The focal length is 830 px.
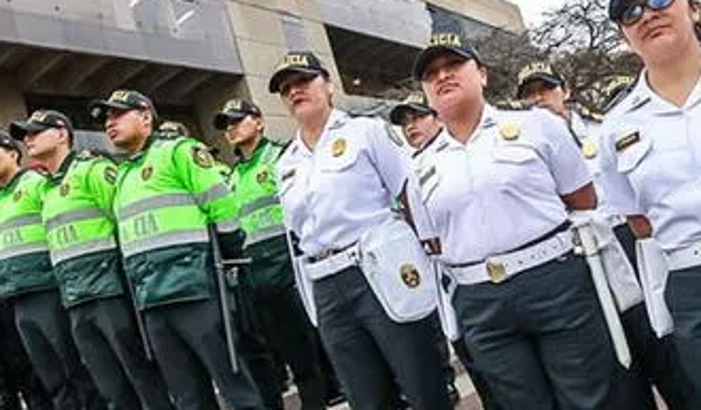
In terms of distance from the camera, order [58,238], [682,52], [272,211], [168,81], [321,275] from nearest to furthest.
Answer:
1. [682,52]
2. [321,275]
3. [58,238]
4. [272,211]
5. [168,81]

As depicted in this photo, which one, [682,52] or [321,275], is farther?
[321,275]

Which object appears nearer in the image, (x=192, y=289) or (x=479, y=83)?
(x=479, y=83)

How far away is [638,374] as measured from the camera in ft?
11.4

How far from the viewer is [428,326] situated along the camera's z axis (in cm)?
297

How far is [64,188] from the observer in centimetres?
407

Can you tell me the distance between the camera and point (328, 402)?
15.8 ft

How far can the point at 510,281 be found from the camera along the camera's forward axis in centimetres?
250

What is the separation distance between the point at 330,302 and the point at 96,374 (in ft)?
5.00

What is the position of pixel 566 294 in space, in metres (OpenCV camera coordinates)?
(0.64, 0.27, 2.47)

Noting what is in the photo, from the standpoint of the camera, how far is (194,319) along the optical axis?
350cm

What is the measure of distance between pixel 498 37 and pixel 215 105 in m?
9.43

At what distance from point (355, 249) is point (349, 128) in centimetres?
48

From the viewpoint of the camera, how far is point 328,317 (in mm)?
3055

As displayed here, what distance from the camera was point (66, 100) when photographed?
59.4 ft

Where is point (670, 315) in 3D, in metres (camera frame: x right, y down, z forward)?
(0.83, 0.29, 2.17)

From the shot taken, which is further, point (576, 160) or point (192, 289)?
point (192, 289)

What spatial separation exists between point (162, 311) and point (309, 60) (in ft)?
4.02

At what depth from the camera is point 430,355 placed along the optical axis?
2.92m

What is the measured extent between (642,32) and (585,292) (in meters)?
0.77

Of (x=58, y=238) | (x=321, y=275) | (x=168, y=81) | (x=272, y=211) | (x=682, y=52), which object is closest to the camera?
(x=682, y=52)

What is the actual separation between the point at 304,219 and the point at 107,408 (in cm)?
193

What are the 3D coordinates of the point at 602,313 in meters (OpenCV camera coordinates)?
(0.76, 0.33, 2.51)
